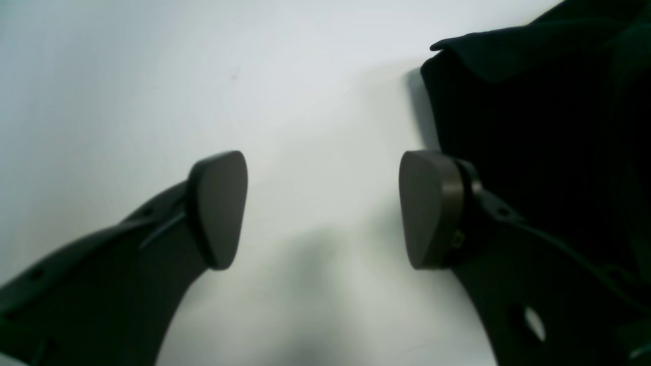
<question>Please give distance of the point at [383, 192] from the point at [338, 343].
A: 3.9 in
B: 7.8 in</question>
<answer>A</answer>
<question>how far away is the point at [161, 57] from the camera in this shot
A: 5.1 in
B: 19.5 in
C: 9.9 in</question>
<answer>C</answer>
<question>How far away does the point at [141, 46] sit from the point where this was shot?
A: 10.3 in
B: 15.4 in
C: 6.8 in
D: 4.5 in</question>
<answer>A</answer>
